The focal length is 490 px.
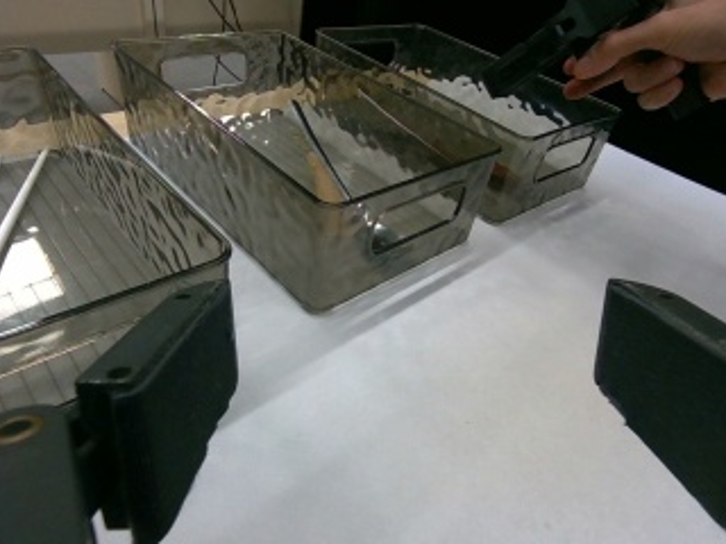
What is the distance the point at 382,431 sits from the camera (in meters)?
0.235

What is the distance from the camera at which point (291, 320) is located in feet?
0.929

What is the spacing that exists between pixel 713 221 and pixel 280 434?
457 millimetres

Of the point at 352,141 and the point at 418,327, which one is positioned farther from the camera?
the point at 352,141

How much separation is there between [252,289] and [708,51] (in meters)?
0.317

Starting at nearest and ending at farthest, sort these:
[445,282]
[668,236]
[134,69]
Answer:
[445,282] → [134,69] → [668,236]

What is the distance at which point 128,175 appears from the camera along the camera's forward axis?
268 mm

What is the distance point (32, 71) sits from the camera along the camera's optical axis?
0.335m

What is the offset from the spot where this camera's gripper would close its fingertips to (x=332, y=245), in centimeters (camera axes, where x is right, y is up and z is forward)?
(-2.9, 2.1, 14.4)

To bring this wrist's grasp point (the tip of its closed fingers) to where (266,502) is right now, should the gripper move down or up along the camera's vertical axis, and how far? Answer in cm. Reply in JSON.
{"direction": "down", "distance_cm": 8.7}

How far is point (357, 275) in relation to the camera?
0.289 m

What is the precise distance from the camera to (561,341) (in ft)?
0.987

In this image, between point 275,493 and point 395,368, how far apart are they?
0.297 ft

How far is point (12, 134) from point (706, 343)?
426mm

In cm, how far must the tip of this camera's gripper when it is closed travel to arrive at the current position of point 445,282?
22.0

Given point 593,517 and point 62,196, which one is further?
point 62,196

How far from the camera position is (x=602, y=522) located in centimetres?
21.4

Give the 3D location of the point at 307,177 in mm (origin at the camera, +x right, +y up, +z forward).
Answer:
(-45, 77, 404)

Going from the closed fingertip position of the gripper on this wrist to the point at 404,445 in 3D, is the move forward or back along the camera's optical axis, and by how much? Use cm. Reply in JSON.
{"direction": "forward", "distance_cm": 11.8}

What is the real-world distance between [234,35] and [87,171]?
18.0cm

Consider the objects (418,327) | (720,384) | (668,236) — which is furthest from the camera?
(668,236)

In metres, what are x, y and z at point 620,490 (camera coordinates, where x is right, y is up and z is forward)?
(0.122, -0.103, 0.227)

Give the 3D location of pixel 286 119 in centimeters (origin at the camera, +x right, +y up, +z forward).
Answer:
(-7.4, 15.0, 48.6)

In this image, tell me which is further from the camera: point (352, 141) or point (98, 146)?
point (352, 141)

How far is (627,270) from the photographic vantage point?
0.372 metres

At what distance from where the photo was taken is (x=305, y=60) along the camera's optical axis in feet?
1.449

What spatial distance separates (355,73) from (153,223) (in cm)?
21.9
